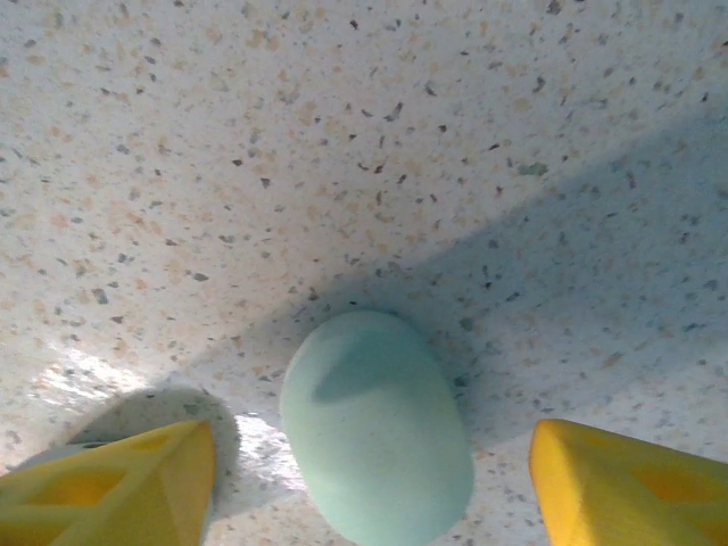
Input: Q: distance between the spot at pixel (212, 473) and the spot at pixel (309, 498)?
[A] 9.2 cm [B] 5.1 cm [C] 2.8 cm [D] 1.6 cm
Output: [B]
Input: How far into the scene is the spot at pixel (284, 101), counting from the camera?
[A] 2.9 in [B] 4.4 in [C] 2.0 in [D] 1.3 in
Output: [B]
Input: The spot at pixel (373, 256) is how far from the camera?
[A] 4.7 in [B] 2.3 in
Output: [A]
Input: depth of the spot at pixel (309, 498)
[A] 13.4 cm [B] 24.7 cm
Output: [A]
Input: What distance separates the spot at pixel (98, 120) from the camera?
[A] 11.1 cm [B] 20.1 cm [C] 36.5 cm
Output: [A]
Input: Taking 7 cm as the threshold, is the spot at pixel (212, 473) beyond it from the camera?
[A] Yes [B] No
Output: [A]
